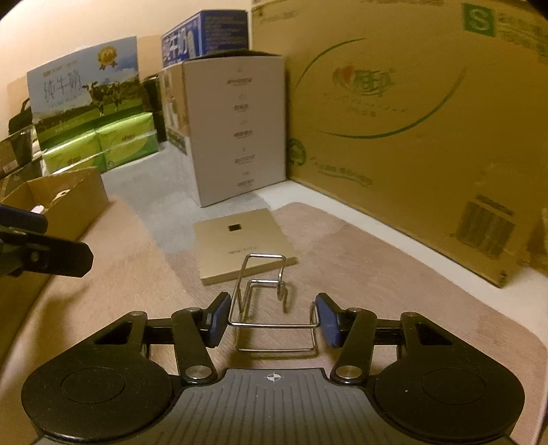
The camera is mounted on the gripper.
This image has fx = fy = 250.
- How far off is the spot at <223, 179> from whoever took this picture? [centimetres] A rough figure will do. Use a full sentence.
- From the viewpoint of this photo, the spot at <223, 179> is 31 centimeters away.
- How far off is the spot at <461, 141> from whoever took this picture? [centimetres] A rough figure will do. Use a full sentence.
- From the viewpoint of this photo, the spot at <461, 141> is 17 centimeters away.
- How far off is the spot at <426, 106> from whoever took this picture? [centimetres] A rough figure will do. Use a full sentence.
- From the viewpoint of this photo, the spot at <426, 106> is 18 centimeters away.
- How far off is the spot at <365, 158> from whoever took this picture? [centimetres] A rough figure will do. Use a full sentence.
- From the viewpoint of this photo, the spot at <365, 158> is 26 centimeters away.
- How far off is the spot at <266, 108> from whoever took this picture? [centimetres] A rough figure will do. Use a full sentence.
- From the viewpoint of this photo, the spot at <266, 108> is 29 centimeters away.
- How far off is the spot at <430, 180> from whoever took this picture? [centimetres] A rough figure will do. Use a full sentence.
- From the viewpoint of this photo, the spot at <430, 180> is 21 centimeters away.
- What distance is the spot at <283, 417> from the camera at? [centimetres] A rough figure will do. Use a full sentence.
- The scene depth at the spot at <283, 417> is 4 centimeters.
